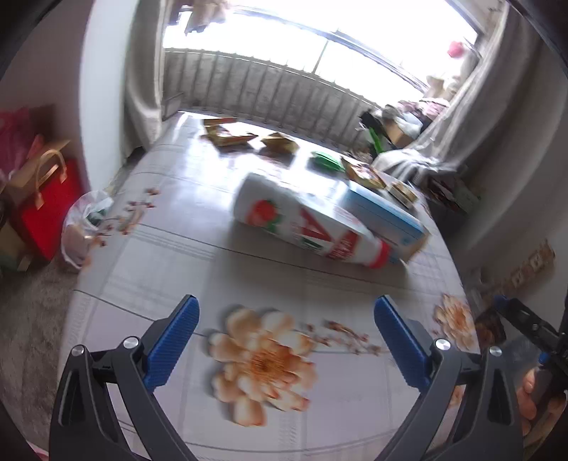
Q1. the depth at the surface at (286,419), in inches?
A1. 5.3in

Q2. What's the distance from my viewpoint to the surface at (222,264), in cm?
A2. 21.6cm

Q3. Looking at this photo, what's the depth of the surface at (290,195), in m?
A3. 0.224m

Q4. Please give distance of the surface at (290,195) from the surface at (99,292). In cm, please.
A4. 21.6cm

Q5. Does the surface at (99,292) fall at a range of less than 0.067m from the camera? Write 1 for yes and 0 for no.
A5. 0

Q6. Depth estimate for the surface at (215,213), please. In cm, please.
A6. 25.8cm

